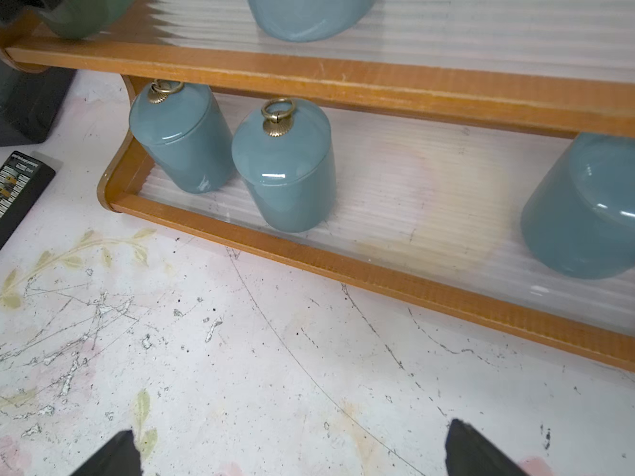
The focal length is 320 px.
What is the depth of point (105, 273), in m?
0.343
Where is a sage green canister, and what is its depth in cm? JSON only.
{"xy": [283, 139], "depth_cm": 21.9}
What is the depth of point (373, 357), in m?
0.255
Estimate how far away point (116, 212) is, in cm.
35.1
